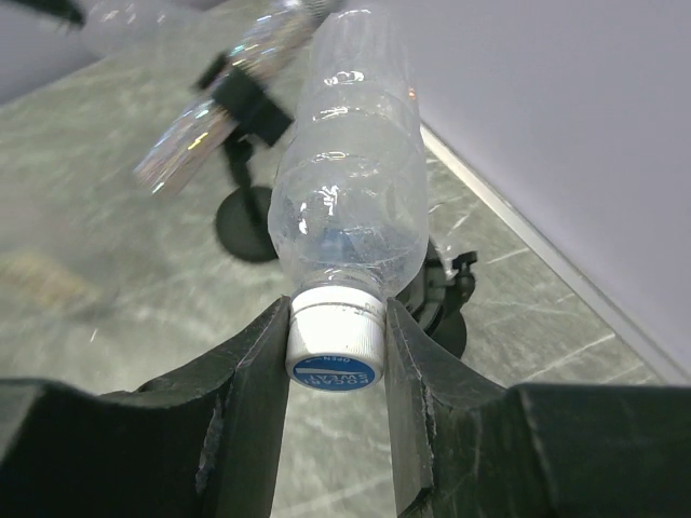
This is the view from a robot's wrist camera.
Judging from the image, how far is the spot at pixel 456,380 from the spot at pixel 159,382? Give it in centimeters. ~5.4 cm.
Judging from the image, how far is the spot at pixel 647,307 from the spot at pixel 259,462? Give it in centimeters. ~57.0 cm.
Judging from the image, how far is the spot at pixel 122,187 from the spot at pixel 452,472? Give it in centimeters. ~62.2 cm.
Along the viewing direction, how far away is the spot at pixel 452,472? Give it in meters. ~0.055 m.
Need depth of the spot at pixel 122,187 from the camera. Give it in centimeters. ~57.1 cm.
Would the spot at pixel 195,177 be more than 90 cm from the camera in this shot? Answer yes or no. No.
